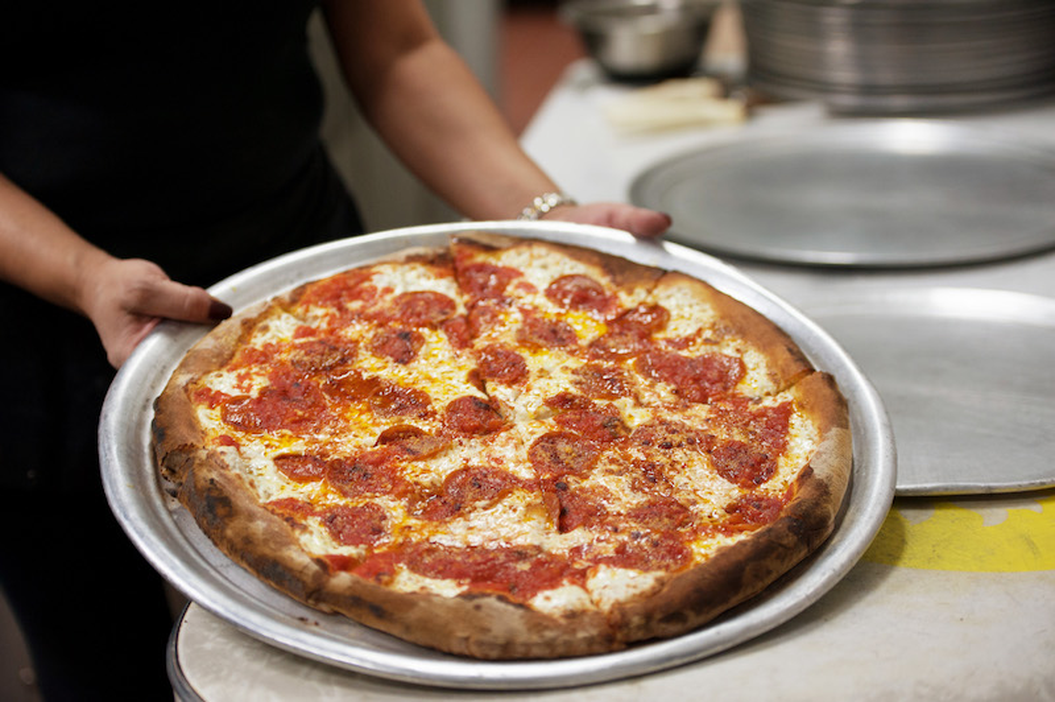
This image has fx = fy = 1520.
The object referred to as the whole pizza located at column 507, row 445 is roughly 16.6 in long.
The whole pizza located at column 507, row 445 has a depth from the camera of 36.7 in.
